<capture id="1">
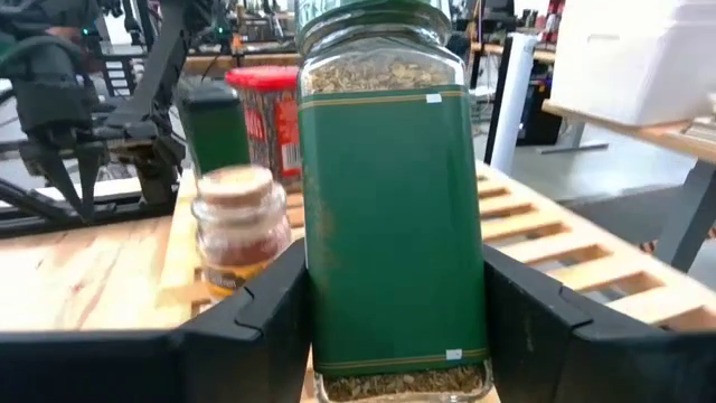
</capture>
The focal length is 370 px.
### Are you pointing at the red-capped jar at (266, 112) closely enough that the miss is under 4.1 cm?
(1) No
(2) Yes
1

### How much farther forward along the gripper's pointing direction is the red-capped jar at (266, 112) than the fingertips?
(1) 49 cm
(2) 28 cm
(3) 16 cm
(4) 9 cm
3

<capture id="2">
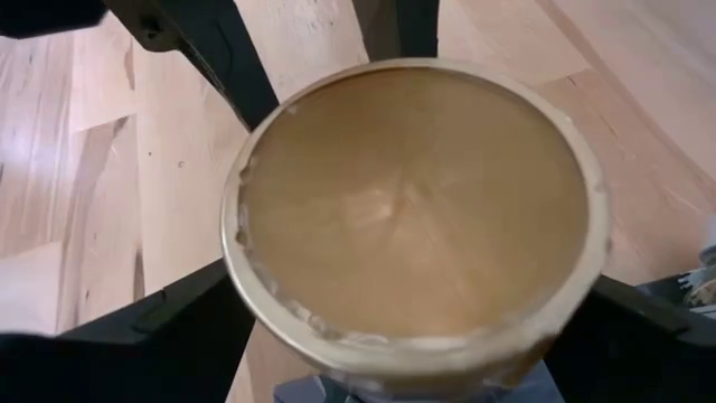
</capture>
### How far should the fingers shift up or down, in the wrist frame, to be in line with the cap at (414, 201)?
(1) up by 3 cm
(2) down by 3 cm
1

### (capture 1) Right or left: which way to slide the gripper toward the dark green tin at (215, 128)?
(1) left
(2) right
1

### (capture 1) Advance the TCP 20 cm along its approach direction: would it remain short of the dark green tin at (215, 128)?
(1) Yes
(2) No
2

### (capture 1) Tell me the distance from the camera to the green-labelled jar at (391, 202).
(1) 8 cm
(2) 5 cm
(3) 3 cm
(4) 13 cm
1

